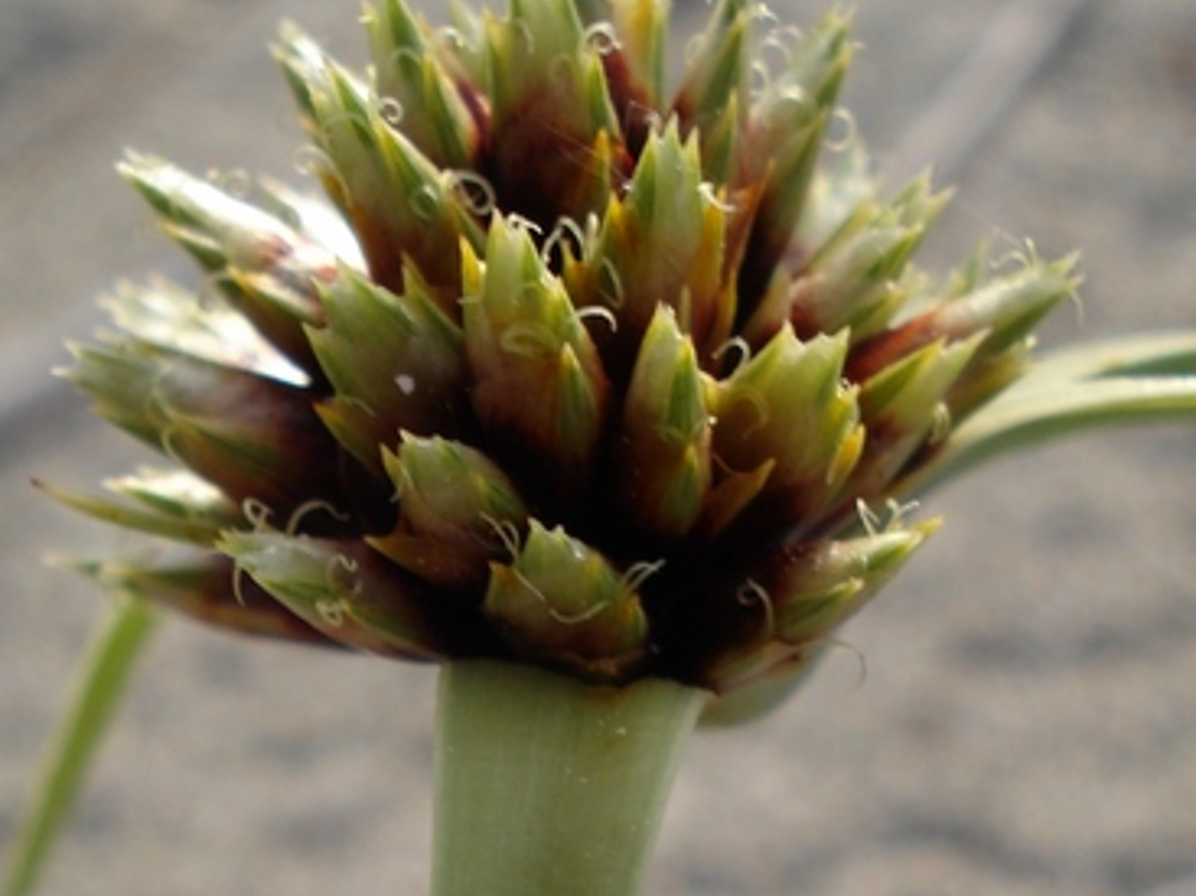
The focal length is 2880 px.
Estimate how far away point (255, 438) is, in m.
0.078
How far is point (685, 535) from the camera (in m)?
0.073
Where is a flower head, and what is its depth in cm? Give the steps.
Location: (558, 340)
Edges: (99, 408), (1067, 262)
Size in the image = sqrt((1067 - 99)^2 + (408 - 262)^2) = 979 px
Real size ≈ 2.6 cm
Depth = focal length * real size / size in the image = 2880 * 2.6 / 979 = 7.6 cm
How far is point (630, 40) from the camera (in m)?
0.083
